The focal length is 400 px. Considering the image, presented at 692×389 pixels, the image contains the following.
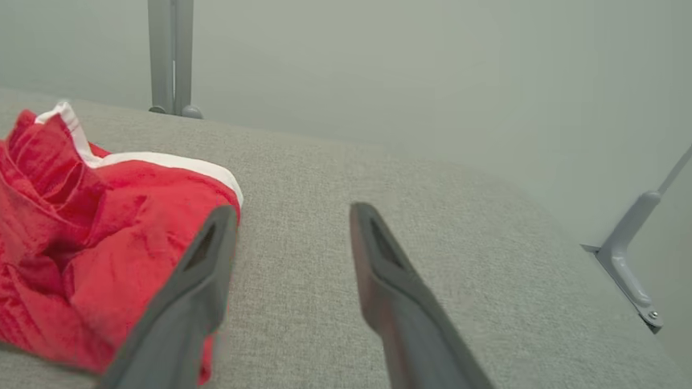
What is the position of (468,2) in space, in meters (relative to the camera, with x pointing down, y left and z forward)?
(-0.299, -0.188, 0.640)

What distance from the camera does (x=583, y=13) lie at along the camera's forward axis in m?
0.665

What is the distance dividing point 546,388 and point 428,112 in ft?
1.824

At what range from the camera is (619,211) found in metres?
0.894

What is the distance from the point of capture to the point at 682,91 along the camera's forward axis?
0.752 m

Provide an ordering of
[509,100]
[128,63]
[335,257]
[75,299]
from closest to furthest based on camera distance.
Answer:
1. [75,299]
2. [335,257]
3. [128,63]
4. [509,100]

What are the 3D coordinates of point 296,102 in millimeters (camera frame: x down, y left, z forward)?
(-166, 89, 707)

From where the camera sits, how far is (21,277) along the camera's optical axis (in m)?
0.159

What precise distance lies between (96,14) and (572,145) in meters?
0.874

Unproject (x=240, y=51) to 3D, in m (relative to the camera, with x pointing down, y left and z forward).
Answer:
(-0.244, 0.177, 0.647)

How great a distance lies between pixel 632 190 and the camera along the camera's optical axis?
866 mm

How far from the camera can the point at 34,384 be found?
15.5 centimetres

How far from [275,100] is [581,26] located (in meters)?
0.508

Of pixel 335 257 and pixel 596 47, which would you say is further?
pixel 596 47

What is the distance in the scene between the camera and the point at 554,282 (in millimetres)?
334

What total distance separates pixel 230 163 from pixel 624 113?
0.741 metres

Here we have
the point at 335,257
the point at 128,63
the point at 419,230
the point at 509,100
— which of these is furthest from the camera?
the point at 509,100

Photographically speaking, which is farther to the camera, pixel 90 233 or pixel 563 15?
pixel 563 15

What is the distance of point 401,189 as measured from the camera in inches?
15.04

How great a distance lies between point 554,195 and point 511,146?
0.514 ft

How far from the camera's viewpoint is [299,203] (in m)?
0.313

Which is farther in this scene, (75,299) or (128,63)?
(128,63)

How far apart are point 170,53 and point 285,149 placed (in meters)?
0.394
